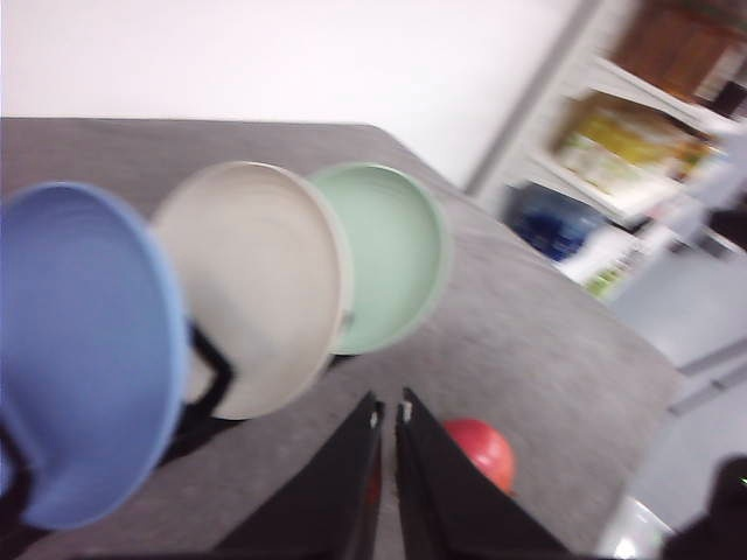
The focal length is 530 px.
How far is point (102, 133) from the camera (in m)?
0.699
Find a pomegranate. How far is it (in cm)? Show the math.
Location: (481, 450)
Edge pixels: (462, 419), (513, 478)
Apparent span = sqrt((513 - 462)^2 + (478 - 419)^2) = 78 px
True span ≈ 6.6 cm
Depth = focal length * true span / apparent span = 530 * 6.6 / 78 = 44.8 cm
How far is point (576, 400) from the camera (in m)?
0.696
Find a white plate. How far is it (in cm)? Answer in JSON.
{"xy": [251, 284], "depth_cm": 45.0}
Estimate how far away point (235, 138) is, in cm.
85.5
